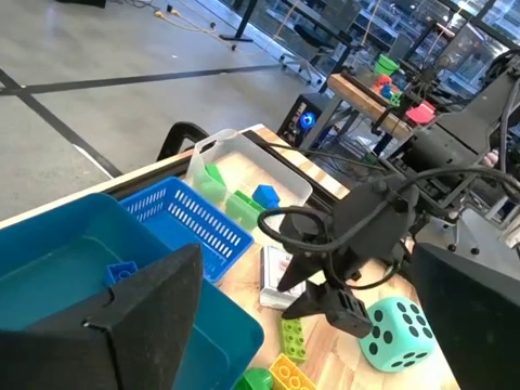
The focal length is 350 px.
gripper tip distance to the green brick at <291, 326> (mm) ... 398
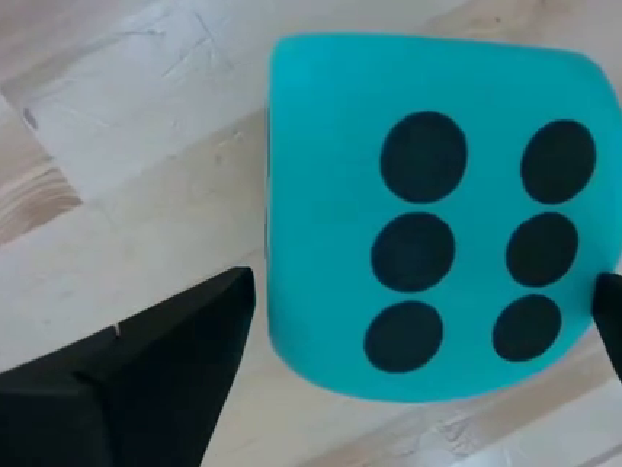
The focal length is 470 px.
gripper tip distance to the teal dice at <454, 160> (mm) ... 33
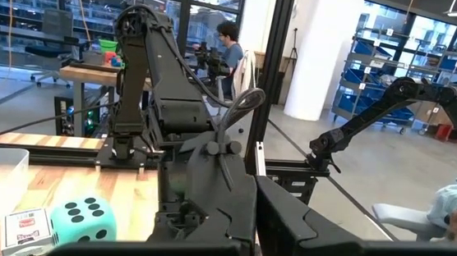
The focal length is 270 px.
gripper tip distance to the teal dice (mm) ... 390
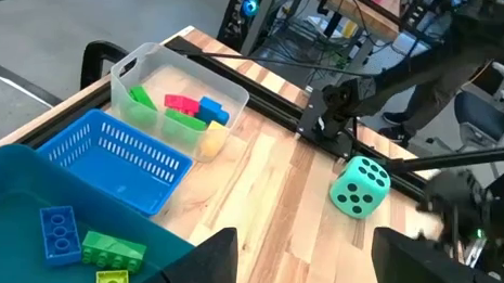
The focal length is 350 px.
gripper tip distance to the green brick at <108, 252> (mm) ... 335
